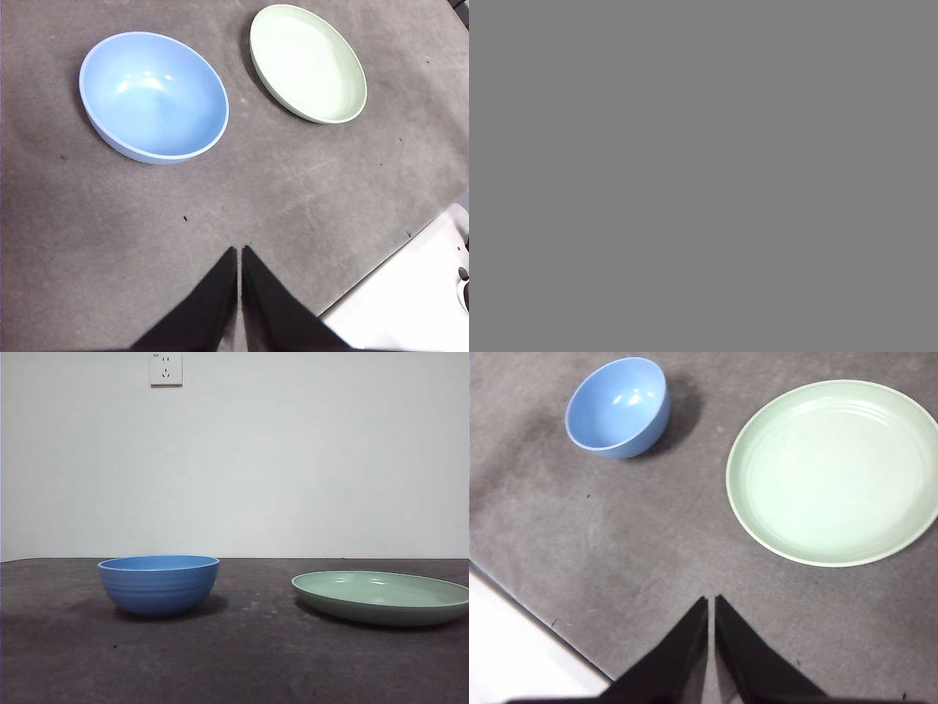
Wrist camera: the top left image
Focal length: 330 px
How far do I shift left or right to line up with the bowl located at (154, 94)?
Best guess: 9.3 centimeters left.
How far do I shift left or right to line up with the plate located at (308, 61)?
Best guess: 10.2 centimeters right.
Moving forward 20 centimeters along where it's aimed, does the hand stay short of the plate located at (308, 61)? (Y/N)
Y
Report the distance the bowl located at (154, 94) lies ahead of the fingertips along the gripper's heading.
25.9 centimeters forward.
